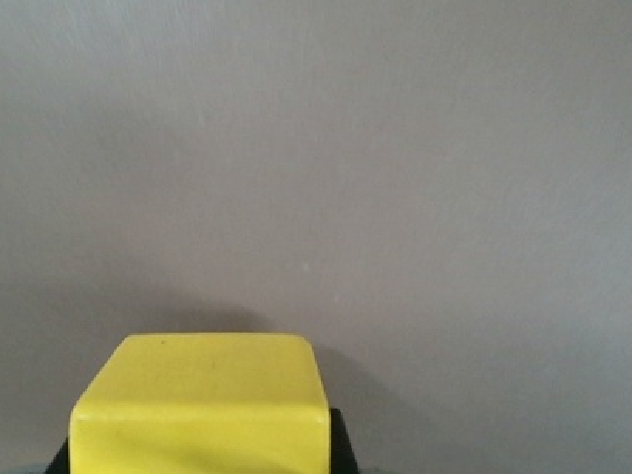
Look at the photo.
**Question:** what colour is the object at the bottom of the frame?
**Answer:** bright yellow

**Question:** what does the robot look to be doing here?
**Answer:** It seems to be holding or picking up the object at the bottom of the view, over a plain surface.

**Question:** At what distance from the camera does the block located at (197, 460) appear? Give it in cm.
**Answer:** It's roughly 11.2 centimetres from the lens.

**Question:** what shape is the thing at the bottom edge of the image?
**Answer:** It's boxy, with flat faces and slightly rounded edges.

